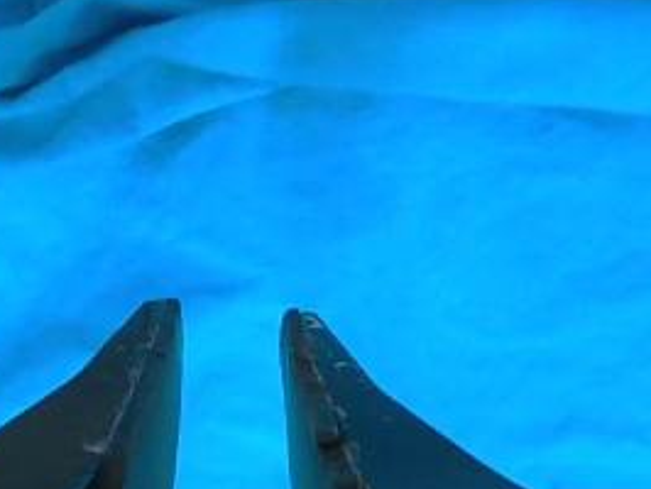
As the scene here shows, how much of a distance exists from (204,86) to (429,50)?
4.1 cm

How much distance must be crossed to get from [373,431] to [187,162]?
0.372 feet

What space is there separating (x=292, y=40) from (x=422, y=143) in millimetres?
40

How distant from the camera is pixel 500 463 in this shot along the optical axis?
24.0 centimetres

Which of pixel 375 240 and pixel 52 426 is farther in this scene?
pixel 375 240

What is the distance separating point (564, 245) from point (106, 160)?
0.10m

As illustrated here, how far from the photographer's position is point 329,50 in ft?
0.54

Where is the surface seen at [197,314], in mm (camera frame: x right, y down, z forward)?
(-30, 16, 218)

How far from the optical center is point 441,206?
0.20 metres

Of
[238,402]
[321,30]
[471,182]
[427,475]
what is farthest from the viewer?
[238,402]

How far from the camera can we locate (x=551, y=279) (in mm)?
211

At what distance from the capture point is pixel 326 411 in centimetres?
10.2

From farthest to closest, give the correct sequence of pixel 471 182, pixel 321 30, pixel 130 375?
1. pixel 471 182
2. pixel 321 30
3. pixel 130 375

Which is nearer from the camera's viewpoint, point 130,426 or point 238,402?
point 130,426

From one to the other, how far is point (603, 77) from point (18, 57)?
0.10 m

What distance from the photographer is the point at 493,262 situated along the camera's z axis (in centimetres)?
20.9

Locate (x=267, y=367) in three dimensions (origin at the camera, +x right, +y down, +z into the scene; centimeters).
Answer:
(-1.4, 2.9, 22.5)

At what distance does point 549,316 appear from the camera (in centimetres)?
21.6

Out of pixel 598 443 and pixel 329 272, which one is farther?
pixel 598 443

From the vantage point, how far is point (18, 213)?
20.7 cm

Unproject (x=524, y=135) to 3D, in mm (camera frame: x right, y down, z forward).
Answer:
(39, -22, 191)

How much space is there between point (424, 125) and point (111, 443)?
4.58 inches

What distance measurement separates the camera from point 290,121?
19.1cm
